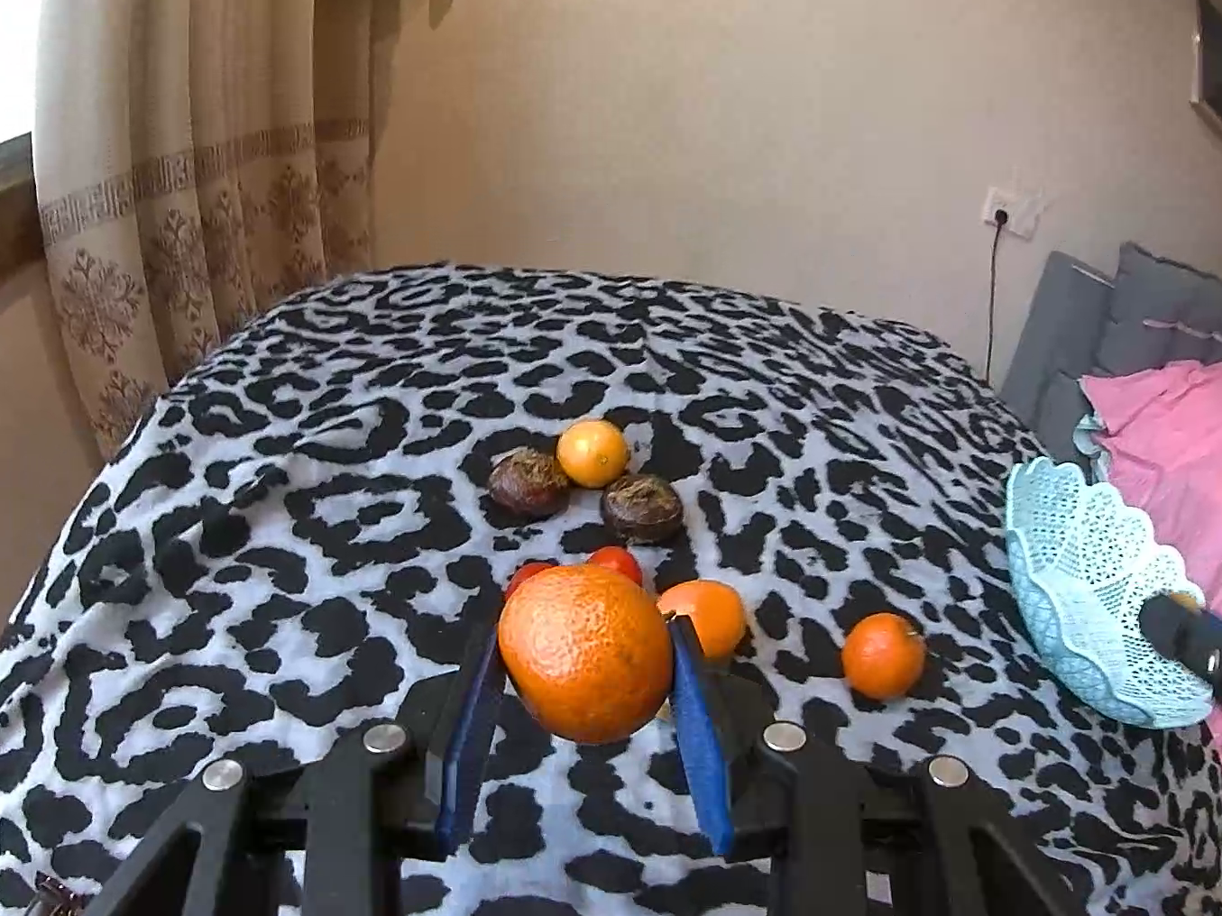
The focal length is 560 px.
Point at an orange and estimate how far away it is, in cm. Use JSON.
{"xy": [582, 637], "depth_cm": 10.1}
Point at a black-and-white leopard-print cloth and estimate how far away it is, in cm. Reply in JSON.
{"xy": [291, 544], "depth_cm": 25.5}
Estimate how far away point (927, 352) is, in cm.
51.8
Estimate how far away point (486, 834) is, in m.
0.166
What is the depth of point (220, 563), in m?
0.236
